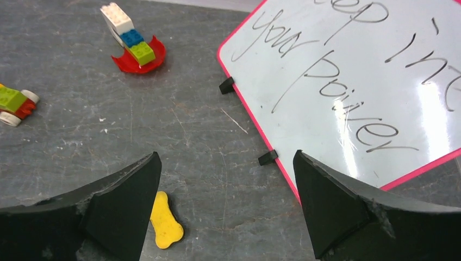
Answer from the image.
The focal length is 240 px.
If the toy block car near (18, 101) is dragged toward the yellow eraser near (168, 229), which side of the toy block car trails, right or left?
left
If the photo were read like a map with north at the top, which of the yellow eraser or the toy block car would be further south?
the yellow eraser
Cropping away the lower part of the picture bit by bit, which of the toy block car or the yellow eraser is the last to remain?
the toy block car
To tow the whiteboard near (343, 66) further from the centre of the photo, which side of it should the rope be tied to, left or right?
right
From the camera's view, which of the two is not the leftmost: the toy block car or the yellow eraser?
the yellow eraser
Which way should I slide the crop box to centre the whiteboard near (343, 66), left or right?
right
